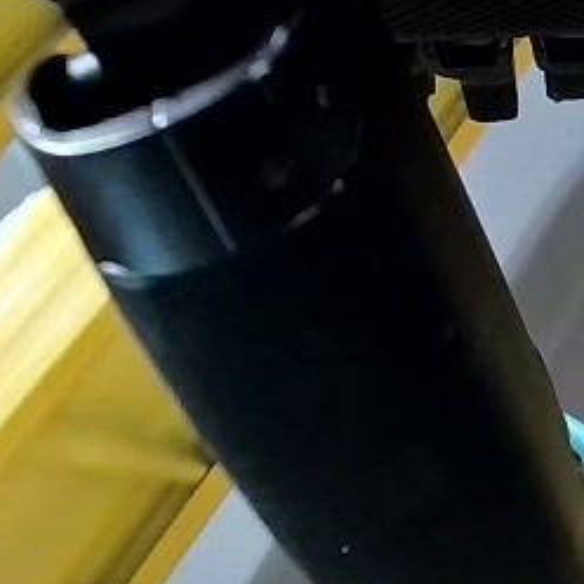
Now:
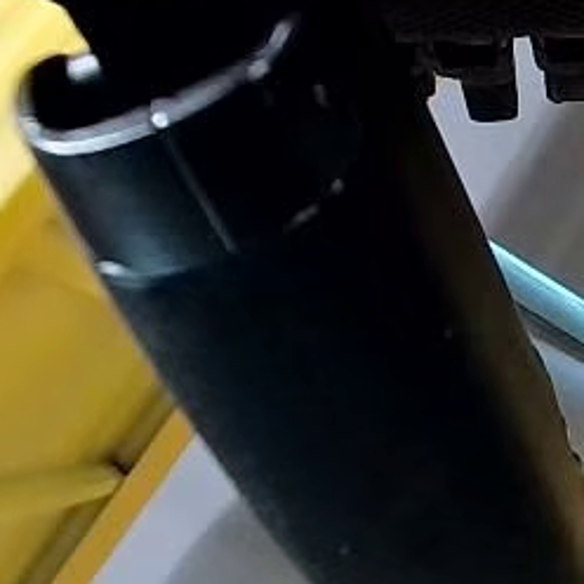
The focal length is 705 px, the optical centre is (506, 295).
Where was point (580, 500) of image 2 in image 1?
on the gripper
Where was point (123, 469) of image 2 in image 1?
out of view
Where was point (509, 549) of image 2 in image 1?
on the gripper
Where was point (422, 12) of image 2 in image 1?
on the gripper
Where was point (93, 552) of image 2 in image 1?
out of view
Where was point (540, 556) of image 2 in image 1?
on the gripper
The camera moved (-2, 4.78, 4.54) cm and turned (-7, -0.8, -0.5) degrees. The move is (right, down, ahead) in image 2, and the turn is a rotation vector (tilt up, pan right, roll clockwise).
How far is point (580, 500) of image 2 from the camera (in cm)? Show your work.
In image 1: it moves with the camera, so can't triangulate
Estimated depth ≈ 7.8 cm
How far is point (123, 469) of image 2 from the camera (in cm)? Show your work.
In image 1: out of view, so can't triangulate
Estimated depth ≈ 59.7 cm
